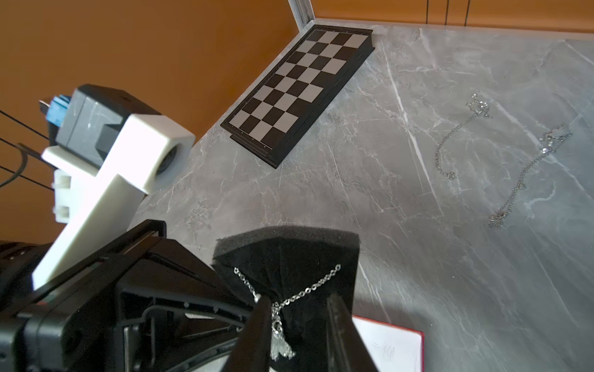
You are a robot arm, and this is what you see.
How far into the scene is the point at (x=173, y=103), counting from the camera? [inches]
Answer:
21.3 inches
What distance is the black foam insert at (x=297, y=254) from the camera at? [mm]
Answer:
121 millimeters
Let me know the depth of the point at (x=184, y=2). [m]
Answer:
0.475 meters
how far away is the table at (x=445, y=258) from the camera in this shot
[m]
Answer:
0.271 meters
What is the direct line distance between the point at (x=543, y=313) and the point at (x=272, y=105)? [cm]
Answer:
43.7 centimeters
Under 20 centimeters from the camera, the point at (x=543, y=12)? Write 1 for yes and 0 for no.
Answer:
0
